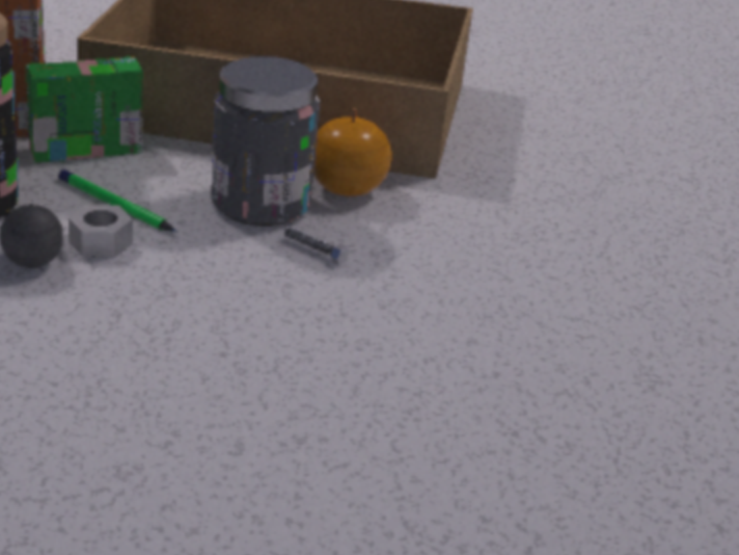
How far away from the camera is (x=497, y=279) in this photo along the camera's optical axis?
2.903 ft

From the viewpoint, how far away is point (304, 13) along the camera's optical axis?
116.3cm

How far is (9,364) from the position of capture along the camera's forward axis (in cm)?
74.3

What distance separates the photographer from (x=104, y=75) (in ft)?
3.119

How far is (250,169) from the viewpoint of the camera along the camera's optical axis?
0.886 metres

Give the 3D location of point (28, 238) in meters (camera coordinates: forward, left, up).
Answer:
(0.810, 0.223, 0.026)

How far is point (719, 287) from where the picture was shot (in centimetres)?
90.5

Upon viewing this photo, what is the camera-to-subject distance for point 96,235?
84.8cm

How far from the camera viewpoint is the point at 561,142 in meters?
1.090

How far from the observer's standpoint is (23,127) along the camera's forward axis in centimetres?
99.8
